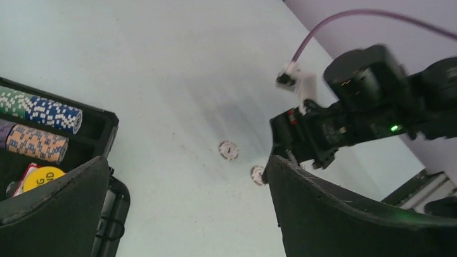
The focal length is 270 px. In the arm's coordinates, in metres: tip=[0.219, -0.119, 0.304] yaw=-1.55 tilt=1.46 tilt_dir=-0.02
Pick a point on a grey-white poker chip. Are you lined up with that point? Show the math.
Grey-white poker chip: at (229, 150)
Going straight down, the gripper lands at: (126, 247)
Error right in the picture ~ 0.176 m
Error up in the picture ~ 0.184 m
Picture right, in the arm's axes = (cos(yaw), sin(yaw)) = (cos(-1.55), sin(-1.55)) = (0.021, -1.000)
Picture up, in the arm's axes = (-sin(yaw), cos(yaw)) = (1.000, 0.021)
Move = error right * picture right + error up * picture up = 0.176 * (0.021, -1.000) + 0.184 * (1.000, 0.021) = (0.188, -0.172) m
Target = tip + move = (0.219, -0.119) + (0.188, -0.172) = (0.407, -0.291) m
Length of the move = sqrt(0.188**2 + (-0.172)**2) = 0.255 m
Lined up (within 0.02 m)? 0.255 >= 0.02, so no
